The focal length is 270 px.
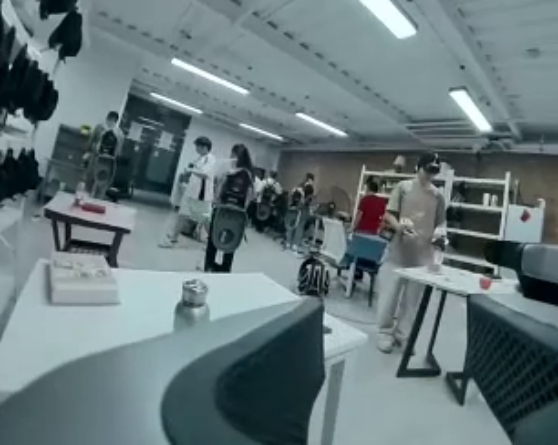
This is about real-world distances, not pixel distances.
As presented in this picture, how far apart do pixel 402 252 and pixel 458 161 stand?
3101mm

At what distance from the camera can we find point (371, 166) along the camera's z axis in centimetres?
517.7

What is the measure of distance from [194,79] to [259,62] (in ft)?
6.77

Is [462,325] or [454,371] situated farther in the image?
[462,325]

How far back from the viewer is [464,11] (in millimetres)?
1465

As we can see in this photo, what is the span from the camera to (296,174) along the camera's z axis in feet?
20.11

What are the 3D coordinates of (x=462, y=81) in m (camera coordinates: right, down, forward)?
(2.111, -1.707, 2.504)

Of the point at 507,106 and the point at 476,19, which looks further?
the point at 507,106

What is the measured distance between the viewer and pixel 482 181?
333.4cm

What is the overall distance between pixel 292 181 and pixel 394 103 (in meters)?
2.92

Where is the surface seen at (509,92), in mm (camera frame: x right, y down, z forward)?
(2712, -1565, 2274)

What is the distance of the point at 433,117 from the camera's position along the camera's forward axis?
389.2 cm

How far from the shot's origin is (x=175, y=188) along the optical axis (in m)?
6.72

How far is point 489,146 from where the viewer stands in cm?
337.7

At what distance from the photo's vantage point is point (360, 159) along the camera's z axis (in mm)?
5348

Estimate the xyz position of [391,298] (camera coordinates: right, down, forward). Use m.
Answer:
(0.854, 0.643, 2.114)

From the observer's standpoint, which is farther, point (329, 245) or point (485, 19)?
point (329, 245)

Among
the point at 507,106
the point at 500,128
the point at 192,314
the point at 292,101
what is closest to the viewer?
the point at 192,314

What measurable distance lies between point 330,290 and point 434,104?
3.10m

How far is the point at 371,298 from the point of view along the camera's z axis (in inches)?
124.92

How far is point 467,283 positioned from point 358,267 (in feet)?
6.25

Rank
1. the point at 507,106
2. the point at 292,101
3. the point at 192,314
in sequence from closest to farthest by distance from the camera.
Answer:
1. the point at 192,314
2. the point at 507,106
3. the point at 292,101

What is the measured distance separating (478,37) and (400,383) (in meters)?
3.00
